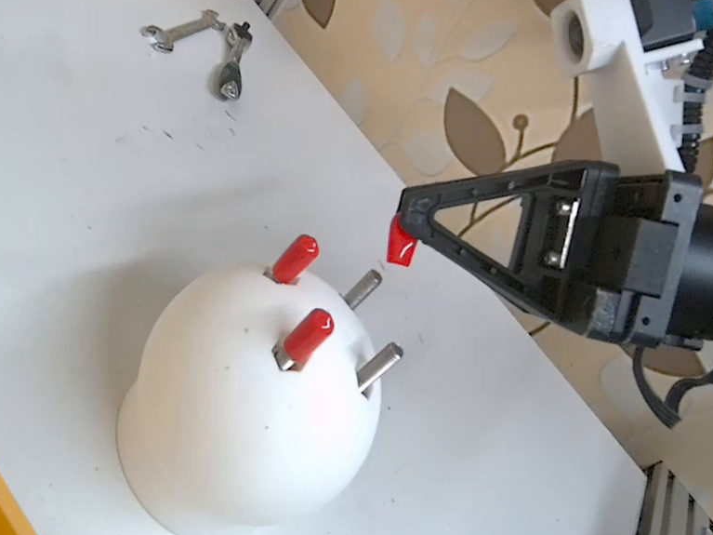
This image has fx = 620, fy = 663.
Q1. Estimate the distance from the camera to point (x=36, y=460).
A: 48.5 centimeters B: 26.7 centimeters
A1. B

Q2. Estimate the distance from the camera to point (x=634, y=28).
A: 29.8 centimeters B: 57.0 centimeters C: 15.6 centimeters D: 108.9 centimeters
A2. A

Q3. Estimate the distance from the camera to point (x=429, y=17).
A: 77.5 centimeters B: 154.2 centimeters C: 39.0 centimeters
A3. A

